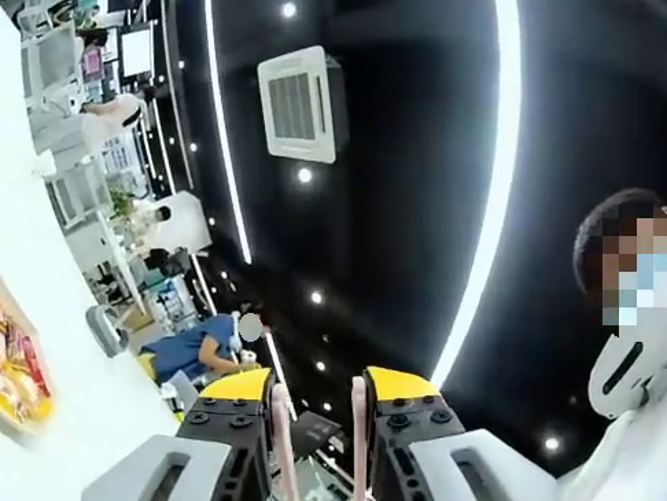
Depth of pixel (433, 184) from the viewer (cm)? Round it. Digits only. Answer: 194
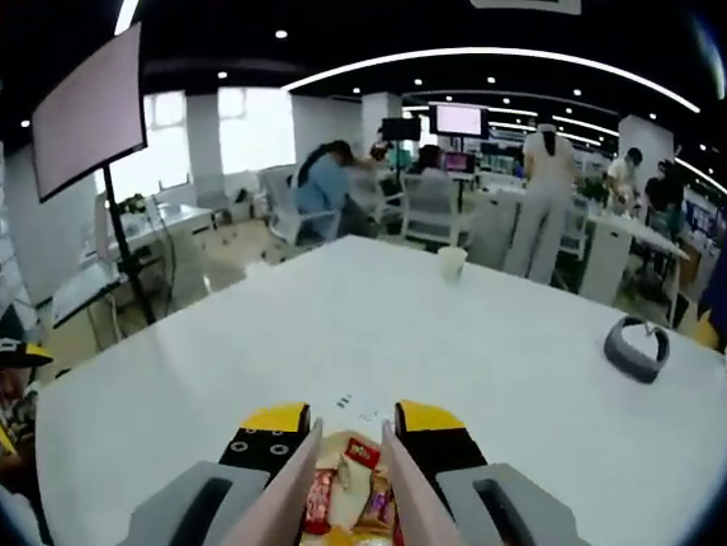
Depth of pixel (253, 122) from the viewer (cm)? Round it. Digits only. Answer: 416
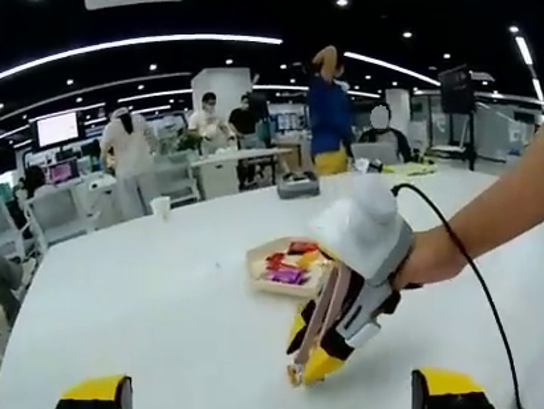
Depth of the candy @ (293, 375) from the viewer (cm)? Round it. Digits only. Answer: 27
